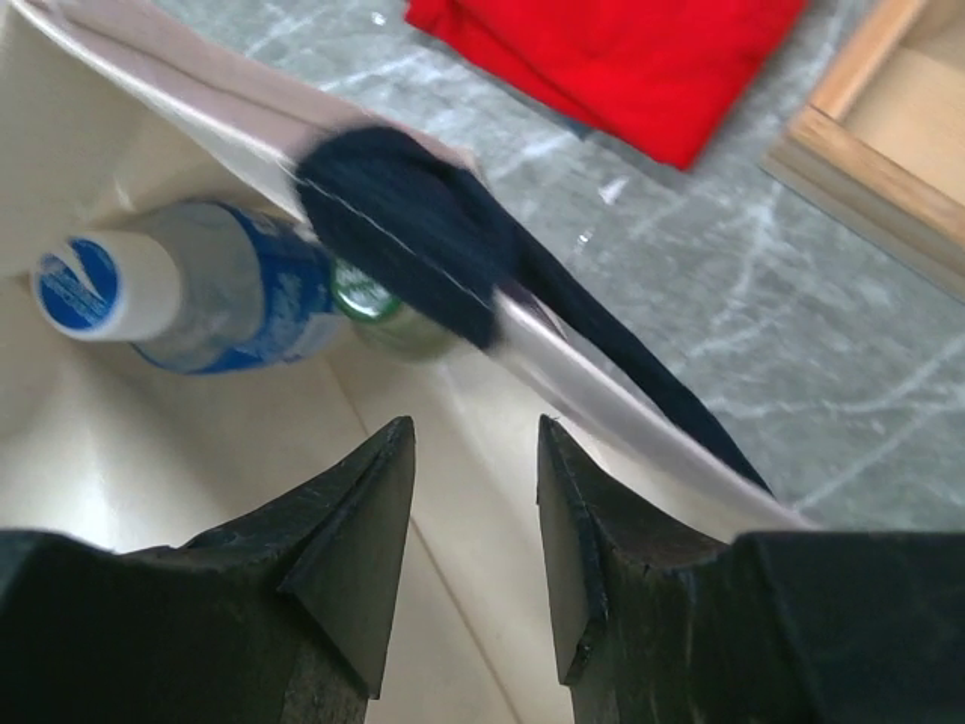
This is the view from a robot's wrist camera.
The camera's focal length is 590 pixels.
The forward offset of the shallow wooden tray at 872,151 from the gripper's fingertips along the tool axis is 177 millimeters.
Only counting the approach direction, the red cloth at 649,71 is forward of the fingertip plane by 227 millimeters.
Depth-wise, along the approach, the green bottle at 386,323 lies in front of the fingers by 69 millimeters.
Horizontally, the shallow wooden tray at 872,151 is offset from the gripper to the right.
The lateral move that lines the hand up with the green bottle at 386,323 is 35 millimeters left.
